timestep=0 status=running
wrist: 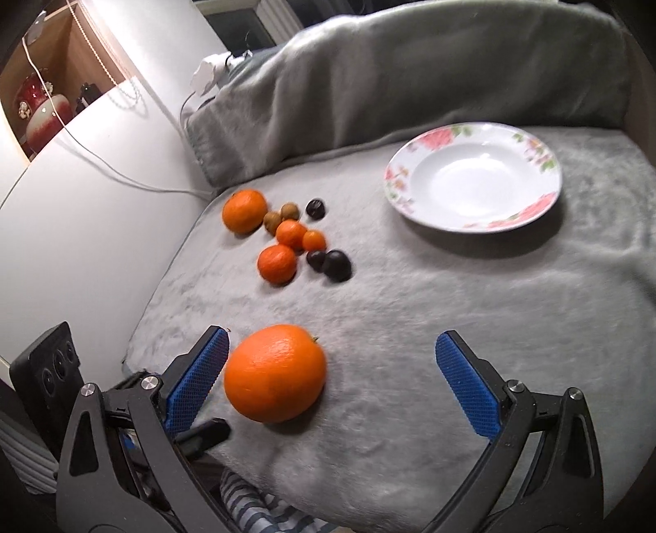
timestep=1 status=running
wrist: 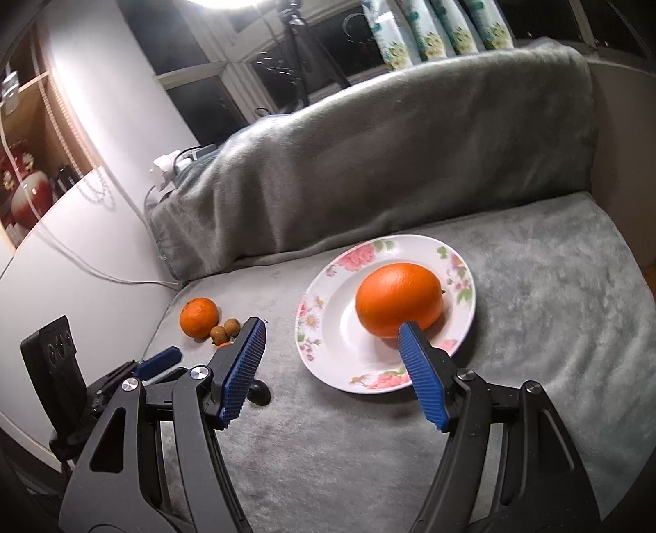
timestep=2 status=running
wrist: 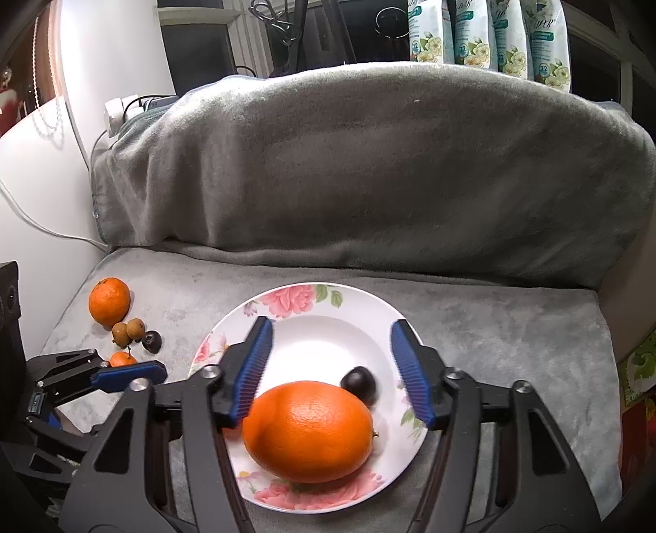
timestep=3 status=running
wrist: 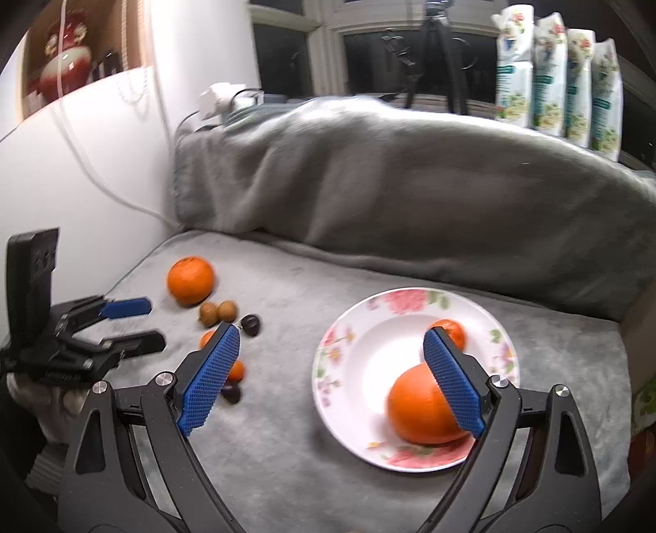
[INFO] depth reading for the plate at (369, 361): 22.4 centimetres
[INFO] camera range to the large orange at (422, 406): 13.4 centimetres
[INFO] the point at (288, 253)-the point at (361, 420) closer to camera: the point at (361, 420)
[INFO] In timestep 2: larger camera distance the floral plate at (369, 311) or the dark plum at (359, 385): the floral plate
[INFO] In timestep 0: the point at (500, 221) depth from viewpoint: 16.4 centimetres
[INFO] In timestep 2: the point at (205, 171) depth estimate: 24.3 centimetres
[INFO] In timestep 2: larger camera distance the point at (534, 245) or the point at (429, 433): the point at (534, 245)
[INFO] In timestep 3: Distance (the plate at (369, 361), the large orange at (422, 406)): 9.2 centimetres
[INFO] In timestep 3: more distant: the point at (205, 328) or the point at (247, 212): the point at (247, 212)
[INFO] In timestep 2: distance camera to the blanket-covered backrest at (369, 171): 19.3 centimetres
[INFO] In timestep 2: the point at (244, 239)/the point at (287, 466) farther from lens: the point at (244, 239)
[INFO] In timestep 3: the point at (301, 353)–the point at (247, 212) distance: 23.6 centimetres
